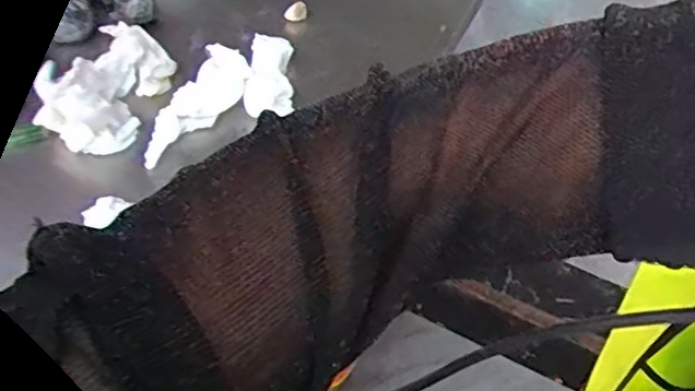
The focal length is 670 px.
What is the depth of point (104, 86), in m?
0.75
